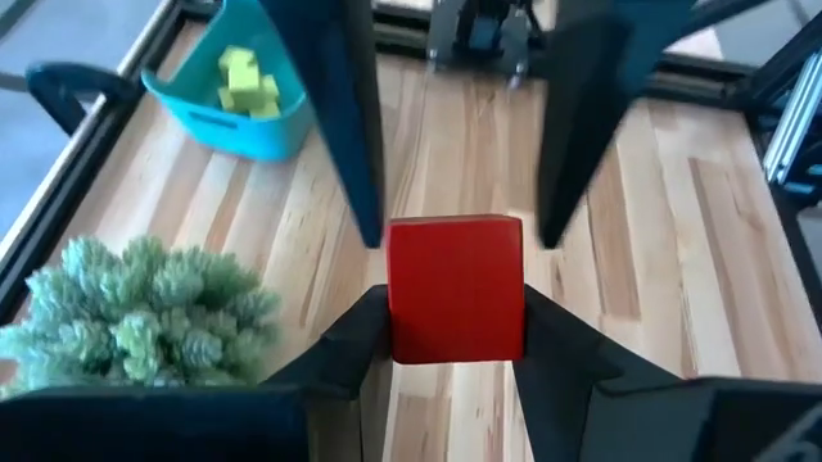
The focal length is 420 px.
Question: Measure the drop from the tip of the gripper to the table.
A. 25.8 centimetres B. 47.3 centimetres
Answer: A. 25.8 centimetres

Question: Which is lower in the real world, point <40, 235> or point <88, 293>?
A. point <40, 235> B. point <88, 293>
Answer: A. point <40, 235>

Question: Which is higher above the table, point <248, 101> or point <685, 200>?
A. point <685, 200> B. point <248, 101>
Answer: B. point <248, 101>

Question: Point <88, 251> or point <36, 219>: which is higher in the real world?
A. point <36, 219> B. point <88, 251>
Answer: B. point <88, 251>

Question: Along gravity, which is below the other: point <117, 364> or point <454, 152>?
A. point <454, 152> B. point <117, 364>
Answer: A. point <454, 152>

